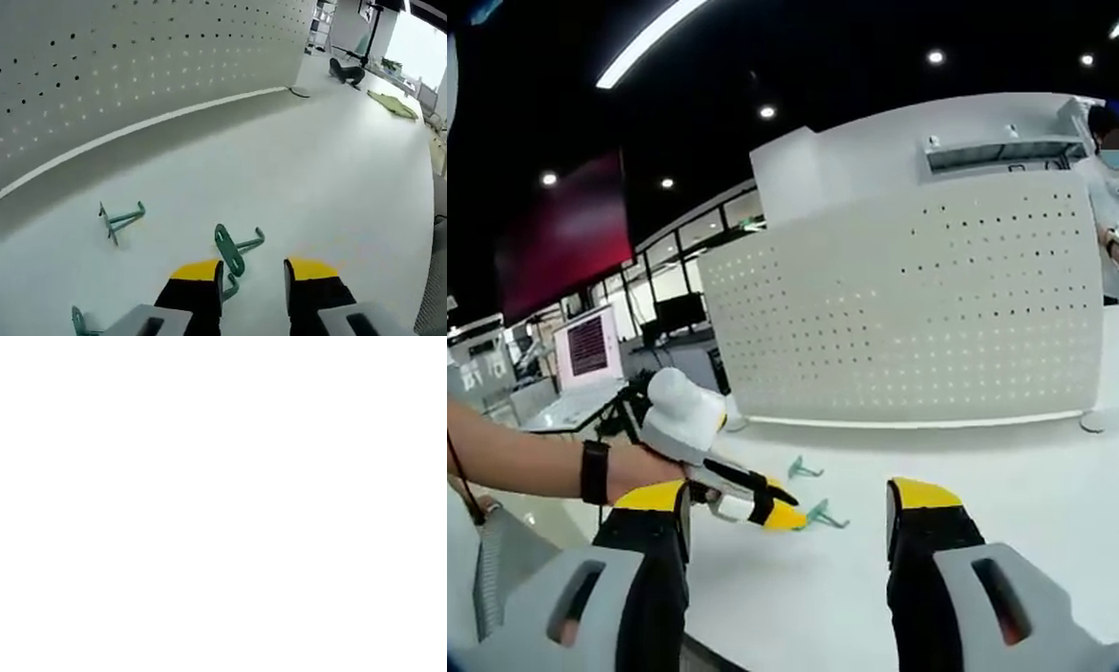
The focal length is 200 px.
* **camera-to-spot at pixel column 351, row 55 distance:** 58 inches
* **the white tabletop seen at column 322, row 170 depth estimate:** 10 inches
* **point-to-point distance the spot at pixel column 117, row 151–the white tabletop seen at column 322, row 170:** 11 inches
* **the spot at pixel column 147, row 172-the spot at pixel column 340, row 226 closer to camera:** the spot at pixel column 340, row 226
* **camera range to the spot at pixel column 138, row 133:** 11 inches
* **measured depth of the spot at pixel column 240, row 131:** 12 inches
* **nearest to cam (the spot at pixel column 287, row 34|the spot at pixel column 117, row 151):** the spot at pixel column 117, row 151
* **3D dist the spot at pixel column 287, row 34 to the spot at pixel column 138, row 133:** 14 inches
